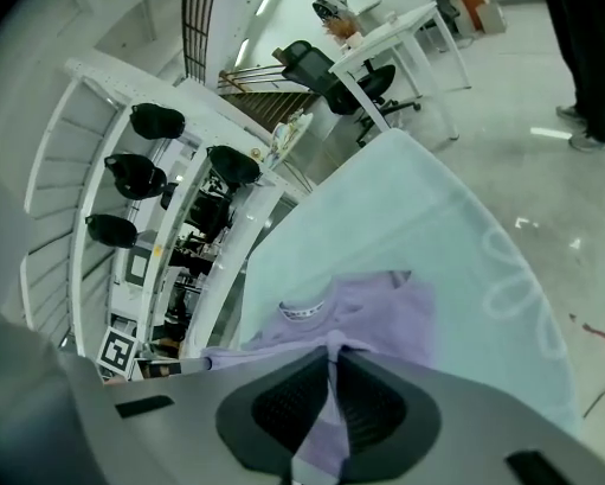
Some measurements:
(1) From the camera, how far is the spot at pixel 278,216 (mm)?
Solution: around 1669 mm
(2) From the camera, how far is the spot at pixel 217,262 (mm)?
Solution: around 1383 mm
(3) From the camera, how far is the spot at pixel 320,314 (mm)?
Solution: around 275 mm
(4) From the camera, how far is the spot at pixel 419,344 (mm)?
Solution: around 142 mm
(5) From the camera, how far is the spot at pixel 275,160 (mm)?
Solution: around 1022 mm
